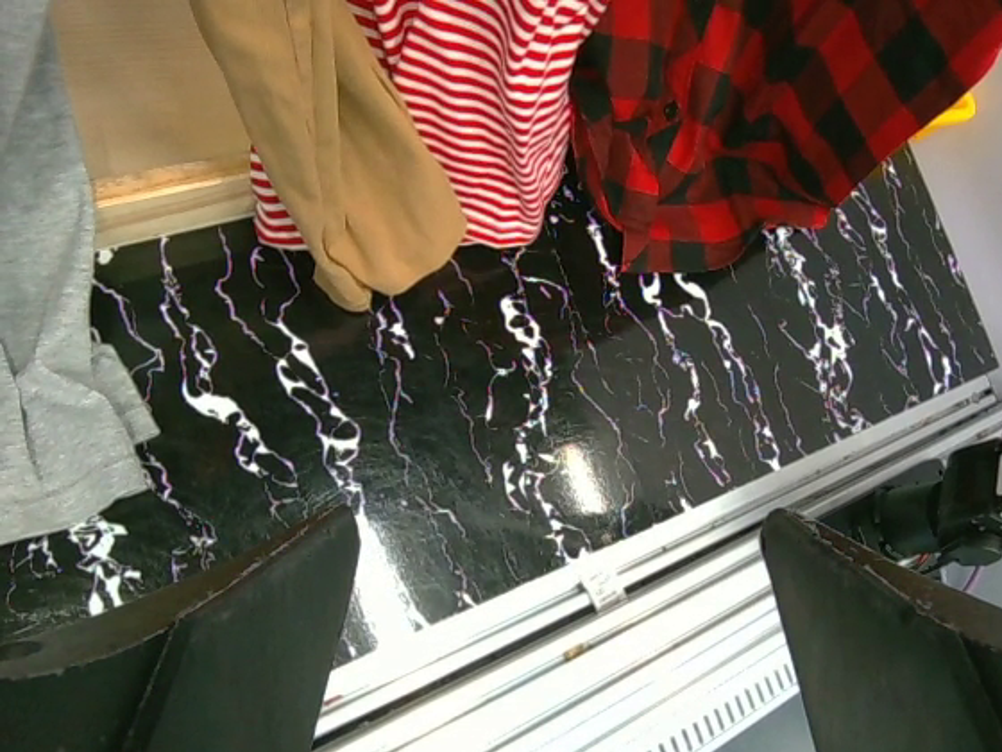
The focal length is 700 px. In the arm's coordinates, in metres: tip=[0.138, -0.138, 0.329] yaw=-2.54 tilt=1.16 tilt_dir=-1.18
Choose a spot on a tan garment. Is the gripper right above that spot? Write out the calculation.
Tan garment: pixel (364, 188)
Spot straight below the gripper: (337, 580)
Gap right in the image: about -0.016 m (as if seen from straight overhead; perspective puts the point's pixel right of the landing spot)
Gap up in the image: about 0.228 m
Image right, in the arm's axes = (cos(yaw), sin(yaw)) = (cos(-2.54), sin(-2.54)) = (-0.824, -0.566)
Image up, in the arm's axes = (-sin(yaw), cos(yaw)) = (0.566, -0.824)
Move = gap right * image right + gap up * image up = -0.016 * (-0.824, -0.566) + 0.228 * (0.566, -0.824) = (0.142, -0.179) m
New position = tip + move = (0.138, -0.138) + (0.142, -0.179) = (0.280, -0.317) m
Distance to move = sqrt(0.142^2 + (-0.179)^2) = 0.228 m
Lined up (within 0.02 m)? 0.228 >= 0.02, so no
